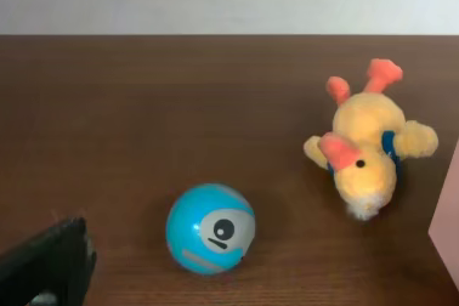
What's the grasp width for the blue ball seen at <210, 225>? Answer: around 5.5 centimeters
